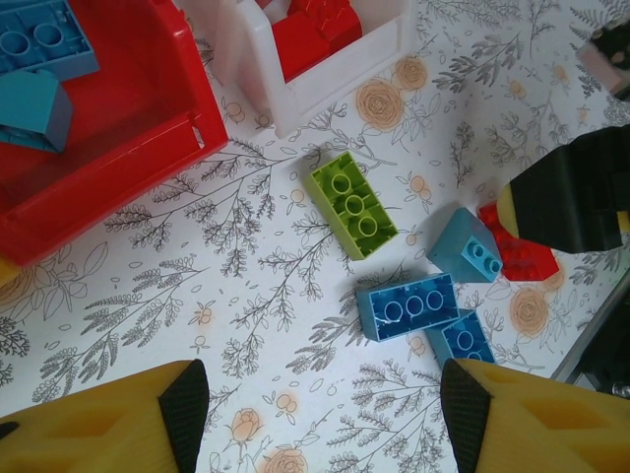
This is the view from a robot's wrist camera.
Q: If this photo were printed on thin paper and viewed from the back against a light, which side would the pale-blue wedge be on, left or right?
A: Left.
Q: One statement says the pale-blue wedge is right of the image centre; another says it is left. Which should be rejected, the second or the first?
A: The second.
